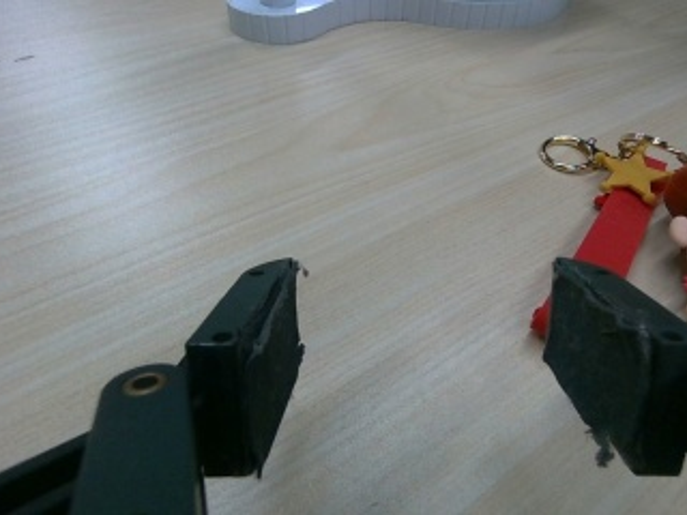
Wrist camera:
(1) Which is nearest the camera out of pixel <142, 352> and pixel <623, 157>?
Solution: pixel <142, 352>
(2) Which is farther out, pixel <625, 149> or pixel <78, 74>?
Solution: pixel <78, 74>
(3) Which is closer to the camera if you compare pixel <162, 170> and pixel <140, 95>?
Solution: pixel <162, 170>
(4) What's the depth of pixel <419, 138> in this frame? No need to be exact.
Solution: 8 inches
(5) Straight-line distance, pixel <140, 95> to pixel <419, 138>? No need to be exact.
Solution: 5 inches
